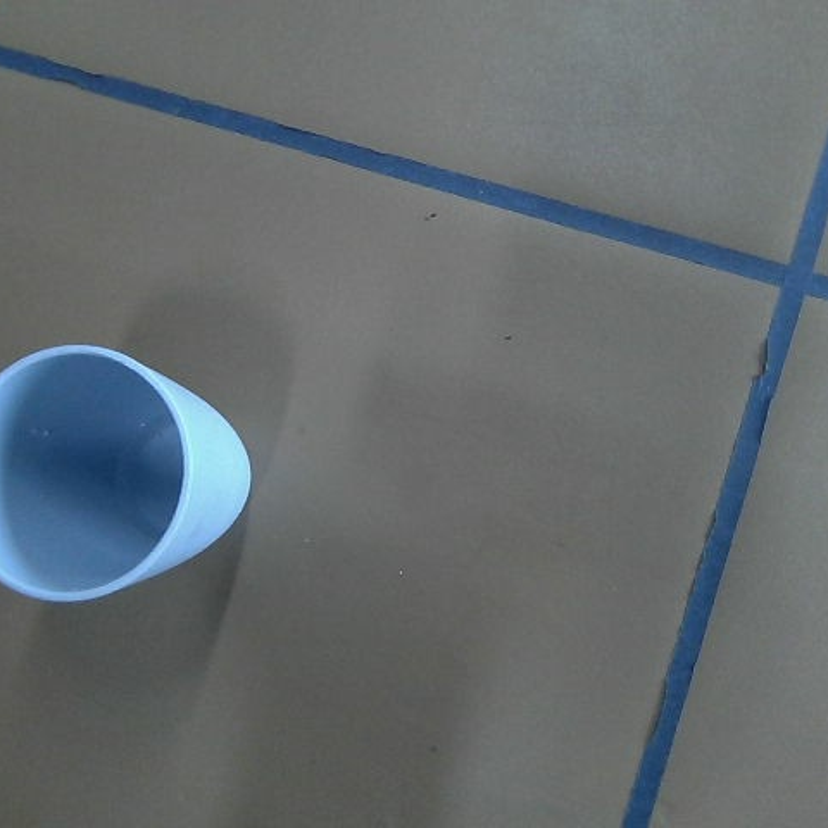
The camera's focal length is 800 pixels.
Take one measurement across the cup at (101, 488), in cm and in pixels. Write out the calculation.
Physical span ≈ 7.9 cm
Edge pixels: (34, 354), (146, 578)
Apparent span = √((146 − 34)² + (578 − 354)²) = 250 px
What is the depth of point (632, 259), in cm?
34.3
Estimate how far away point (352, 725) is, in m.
0.333
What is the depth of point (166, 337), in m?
0.355
